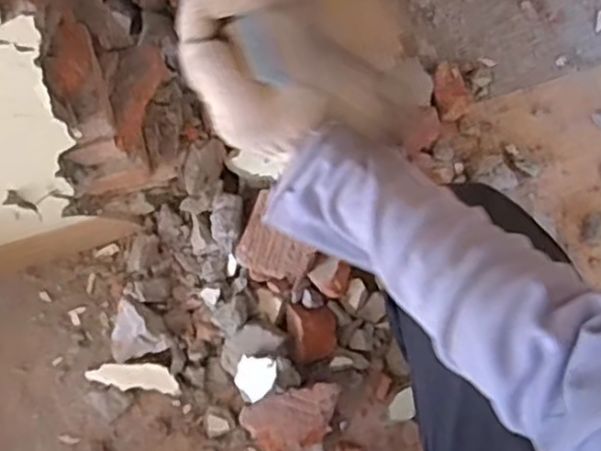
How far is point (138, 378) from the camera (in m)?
0.73
